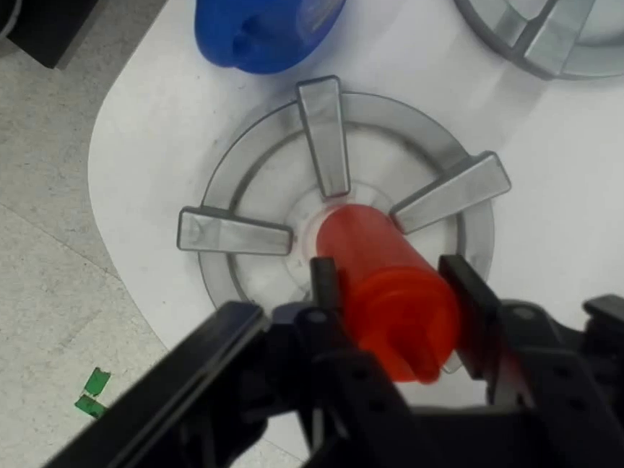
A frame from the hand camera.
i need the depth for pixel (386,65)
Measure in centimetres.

Approx. 23.5 cm

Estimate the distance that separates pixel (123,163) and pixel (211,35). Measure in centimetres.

Approx. 10.9 cm

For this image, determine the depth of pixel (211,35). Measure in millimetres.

Approx. 157 mm

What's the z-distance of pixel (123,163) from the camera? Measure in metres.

Approx. 0.245 m

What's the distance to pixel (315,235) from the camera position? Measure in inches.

Approx. 9.3 in

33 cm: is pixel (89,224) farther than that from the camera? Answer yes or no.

Yes

